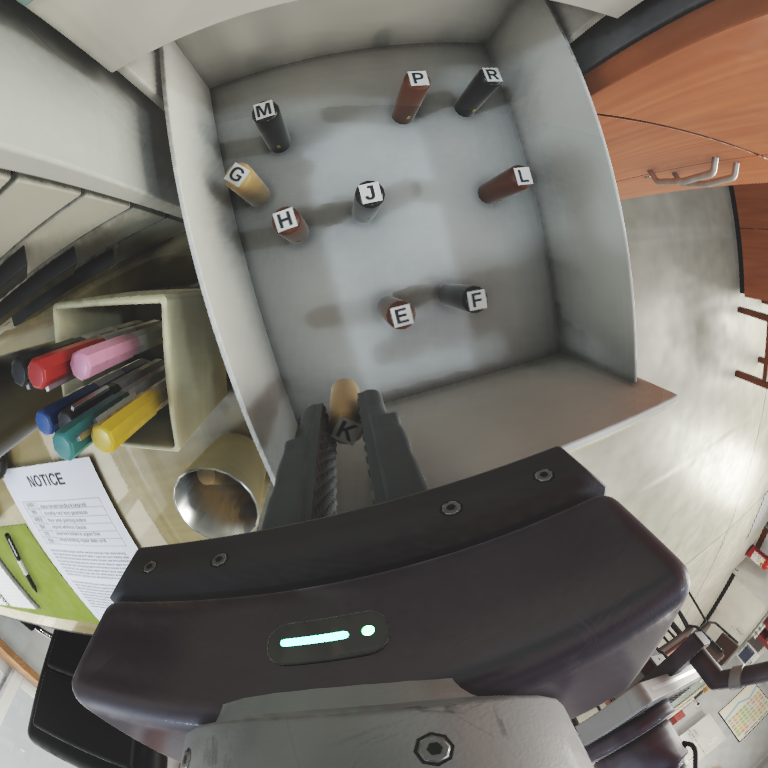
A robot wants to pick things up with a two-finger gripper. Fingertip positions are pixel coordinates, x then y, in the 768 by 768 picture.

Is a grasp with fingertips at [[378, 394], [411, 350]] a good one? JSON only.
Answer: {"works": false, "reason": "misses"}

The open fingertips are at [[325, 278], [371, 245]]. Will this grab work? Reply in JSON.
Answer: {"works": false, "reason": "misses"}

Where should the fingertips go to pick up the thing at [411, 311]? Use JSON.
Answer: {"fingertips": [[378, 334], [409, 286]]}

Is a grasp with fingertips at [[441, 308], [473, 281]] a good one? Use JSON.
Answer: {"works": true}

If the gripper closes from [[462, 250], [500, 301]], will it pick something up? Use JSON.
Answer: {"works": false, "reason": "slips"}

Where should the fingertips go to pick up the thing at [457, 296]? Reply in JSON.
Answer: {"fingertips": [[455, 323], [464, 269]]}

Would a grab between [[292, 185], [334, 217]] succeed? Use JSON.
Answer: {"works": false, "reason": "slips"}

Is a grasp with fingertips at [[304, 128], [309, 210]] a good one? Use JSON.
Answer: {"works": false, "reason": "finger_hits_object"}

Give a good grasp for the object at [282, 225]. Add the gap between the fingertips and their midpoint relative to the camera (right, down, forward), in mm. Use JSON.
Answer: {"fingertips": [[271, 248], [315, 207]], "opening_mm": 39, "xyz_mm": [-60, -102, 212]}

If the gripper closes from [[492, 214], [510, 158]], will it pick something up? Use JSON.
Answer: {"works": true}

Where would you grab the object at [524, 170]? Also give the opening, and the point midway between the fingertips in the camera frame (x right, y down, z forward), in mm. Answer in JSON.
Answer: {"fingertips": [[488, 162], [515, 209]], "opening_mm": 40, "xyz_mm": [85, -142, 218]}

